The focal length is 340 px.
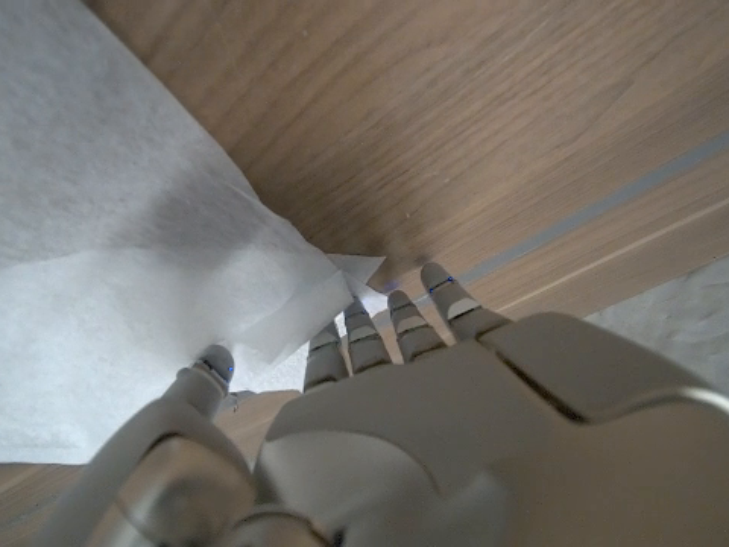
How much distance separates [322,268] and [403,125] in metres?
0.07

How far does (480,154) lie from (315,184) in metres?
0.07

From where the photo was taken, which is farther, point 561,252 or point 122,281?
point 561,252

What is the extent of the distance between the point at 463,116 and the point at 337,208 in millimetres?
61

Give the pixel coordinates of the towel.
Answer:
(66,260)

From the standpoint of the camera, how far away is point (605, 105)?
165 mm

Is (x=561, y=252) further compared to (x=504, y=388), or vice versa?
(x=561, y=252)

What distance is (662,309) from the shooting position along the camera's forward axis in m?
0.43

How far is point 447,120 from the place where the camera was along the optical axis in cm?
13.9

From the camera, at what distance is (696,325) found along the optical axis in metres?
0.41

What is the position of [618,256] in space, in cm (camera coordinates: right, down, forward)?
(21.3, -1.3, 32.4)

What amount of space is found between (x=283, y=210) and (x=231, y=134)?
0.134 ft

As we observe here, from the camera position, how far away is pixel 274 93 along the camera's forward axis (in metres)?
0.10

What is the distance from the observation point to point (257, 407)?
12.49 inches

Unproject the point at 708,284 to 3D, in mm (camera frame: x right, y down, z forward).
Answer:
(367, 12, 427)

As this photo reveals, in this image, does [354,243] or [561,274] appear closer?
[354,243]

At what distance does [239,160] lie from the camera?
0.12 meters

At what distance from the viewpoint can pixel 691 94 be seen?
182 mm
